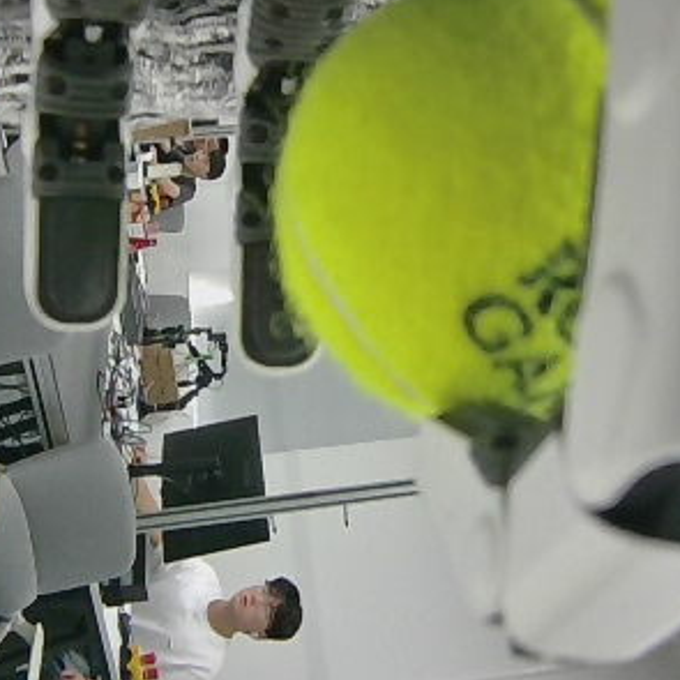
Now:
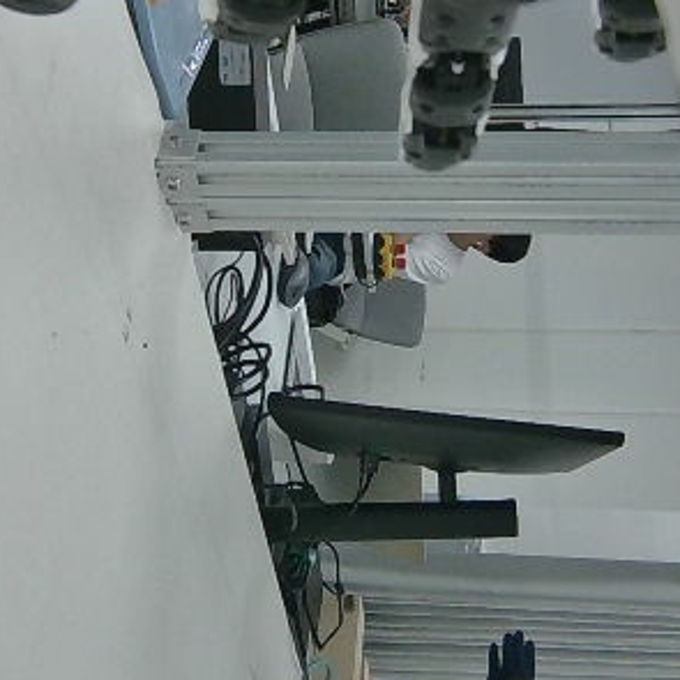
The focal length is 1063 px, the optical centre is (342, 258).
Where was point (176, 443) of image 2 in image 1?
out of view
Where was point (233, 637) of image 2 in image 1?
out of view
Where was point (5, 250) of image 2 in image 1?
out of view
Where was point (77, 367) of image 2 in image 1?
out of view
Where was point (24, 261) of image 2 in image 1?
out of view
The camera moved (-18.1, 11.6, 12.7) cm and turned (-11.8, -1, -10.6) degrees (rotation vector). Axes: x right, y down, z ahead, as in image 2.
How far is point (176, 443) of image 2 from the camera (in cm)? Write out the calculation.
Same point in image 1: out of view, so can't triangulate
Estimated depth ≈ 67.7 cm
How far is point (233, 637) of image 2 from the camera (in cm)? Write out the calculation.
Same point in image 1: out of view, so can't triangulate
Estimated depth ≈ 84.4 cm
